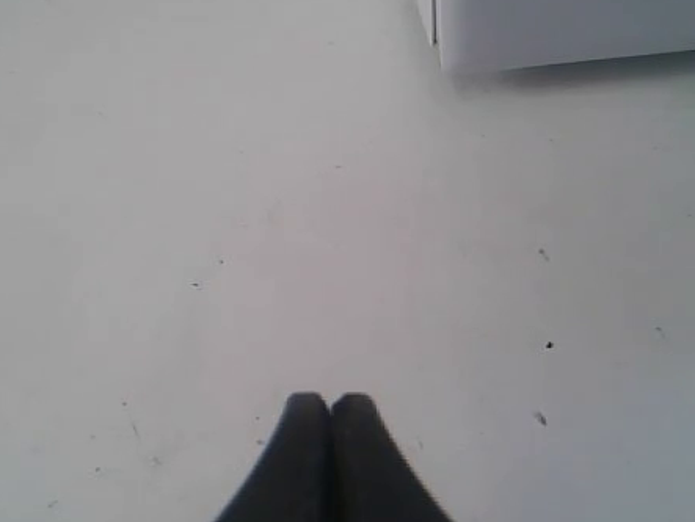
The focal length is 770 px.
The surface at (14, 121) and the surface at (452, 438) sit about thirty-three centimetres from each other.
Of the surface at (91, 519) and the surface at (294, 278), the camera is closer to the surface at (91, 519).
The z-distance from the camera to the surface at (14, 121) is forty-six centimetres.
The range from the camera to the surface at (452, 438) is twenty-seven centimetres.
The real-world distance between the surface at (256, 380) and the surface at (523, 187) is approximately sixteen centimetres.
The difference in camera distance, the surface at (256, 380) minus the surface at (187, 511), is four centimetres.
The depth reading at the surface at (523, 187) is thirty-seven centimetres.
